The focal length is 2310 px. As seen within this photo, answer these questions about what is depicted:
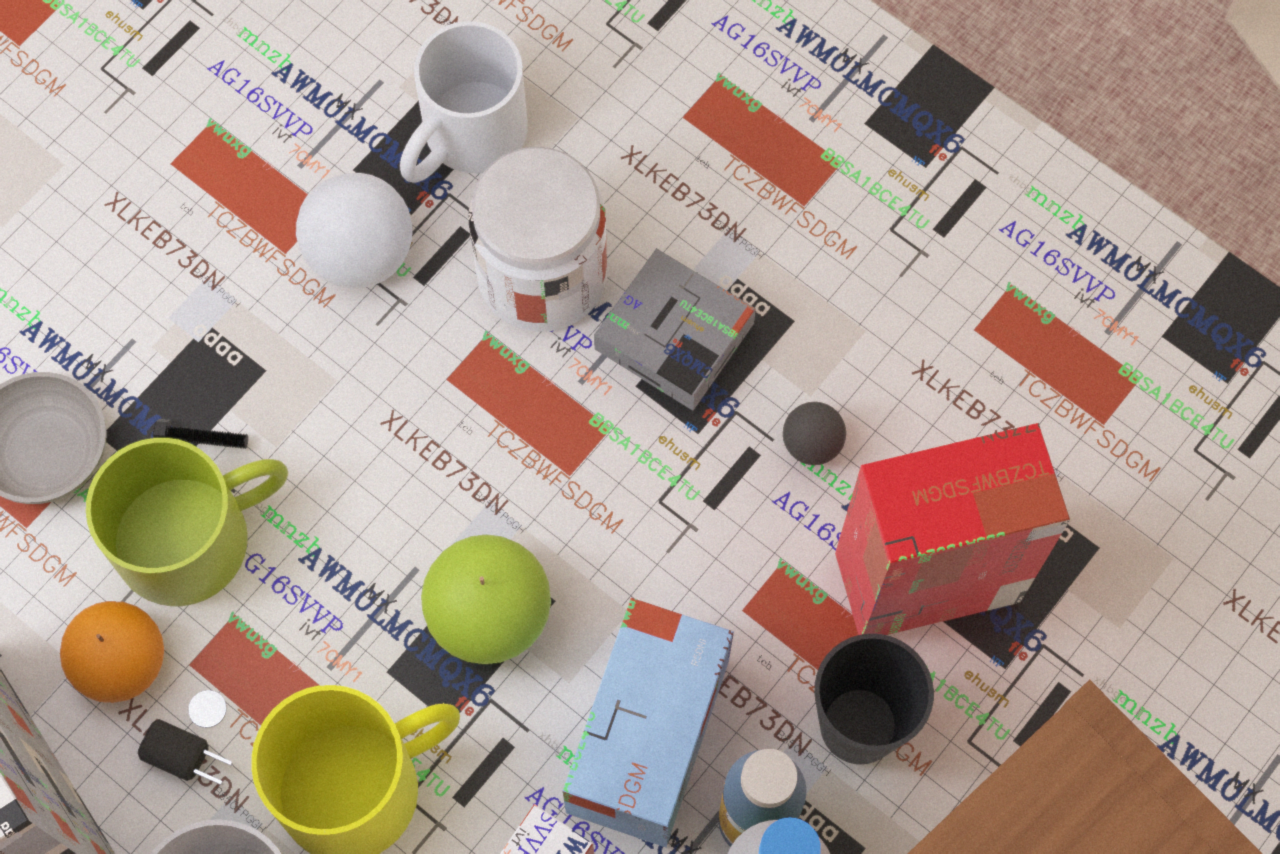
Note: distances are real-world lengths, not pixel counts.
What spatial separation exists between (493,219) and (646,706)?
1.007ft

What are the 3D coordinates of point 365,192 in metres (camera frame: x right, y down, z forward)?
(-0.171, -0.146, 1.445)

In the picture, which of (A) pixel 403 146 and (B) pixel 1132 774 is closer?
(B) pixel 1132 774

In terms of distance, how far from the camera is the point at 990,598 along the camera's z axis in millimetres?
1399

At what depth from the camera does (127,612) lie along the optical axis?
4.517 feet

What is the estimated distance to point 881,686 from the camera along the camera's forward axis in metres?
1.391

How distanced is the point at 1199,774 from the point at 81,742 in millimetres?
675

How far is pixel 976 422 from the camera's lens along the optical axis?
4.822 ft

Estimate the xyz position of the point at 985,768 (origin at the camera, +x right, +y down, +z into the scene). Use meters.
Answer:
(0.208, 0.206, 1.396)

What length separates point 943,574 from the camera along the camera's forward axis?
1.312 metres

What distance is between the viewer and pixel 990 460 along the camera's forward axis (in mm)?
1277

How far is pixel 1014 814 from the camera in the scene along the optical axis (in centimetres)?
79.9

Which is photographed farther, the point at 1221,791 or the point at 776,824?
the point at 1221,791

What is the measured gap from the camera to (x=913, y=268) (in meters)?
1.505

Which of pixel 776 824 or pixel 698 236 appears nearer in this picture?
pixel 776 824

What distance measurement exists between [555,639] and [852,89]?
42.5cm

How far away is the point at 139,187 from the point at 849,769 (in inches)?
23.50
